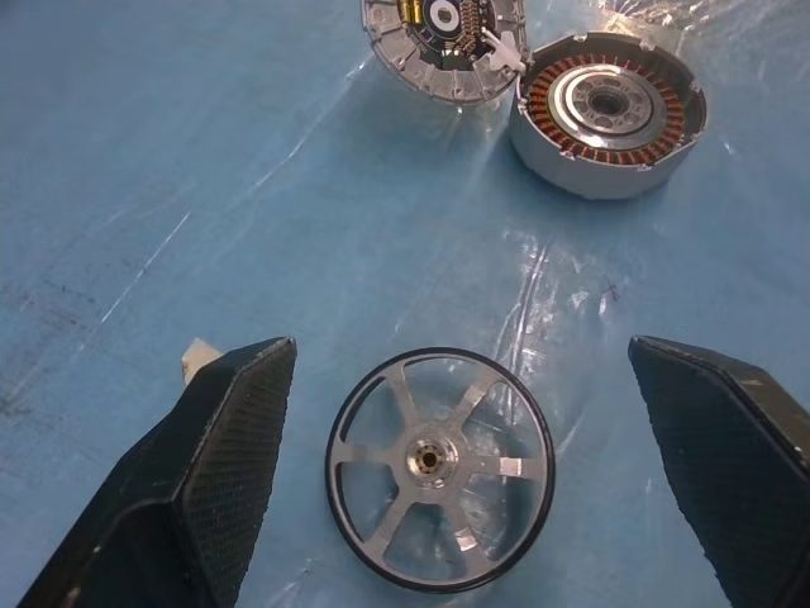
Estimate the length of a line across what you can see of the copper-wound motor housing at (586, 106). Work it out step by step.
Actual span: about 8.7 cm
Edge pixels: (524, 75), (685, 155)
Apparent span = sqrt((685 - 524)^2 + (155 - 75)^2) = 180 px
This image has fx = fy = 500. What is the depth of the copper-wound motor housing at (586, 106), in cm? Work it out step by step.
Distance = focal length * actual span / apparent span = 500 * 8.7 / 180 = 24.2 cm
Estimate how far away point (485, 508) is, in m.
0.187
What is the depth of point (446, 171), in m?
0.261
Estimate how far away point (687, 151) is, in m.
0.232
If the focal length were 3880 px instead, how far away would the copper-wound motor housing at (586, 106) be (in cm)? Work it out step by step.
Distance = focal length * actual span / apparent span = 3880 * 8.7 / 180 = 187.5 cm
